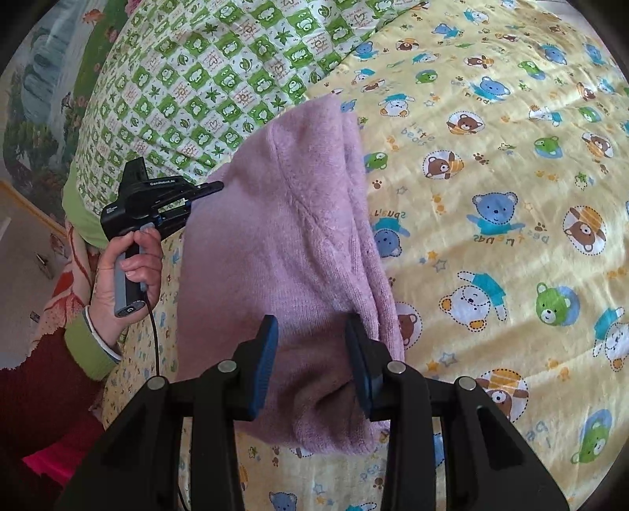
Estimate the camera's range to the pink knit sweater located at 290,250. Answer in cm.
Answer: 14.0
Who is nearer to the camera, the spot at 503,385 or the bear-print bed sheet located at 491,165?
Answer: spot at 503,385
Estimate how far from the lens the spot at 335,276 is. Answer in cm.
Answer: 12.2
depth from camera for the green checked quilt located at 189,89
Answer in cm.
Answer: 29.8
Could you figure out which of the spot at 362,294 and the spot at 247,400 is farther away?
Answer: spot at 362,294
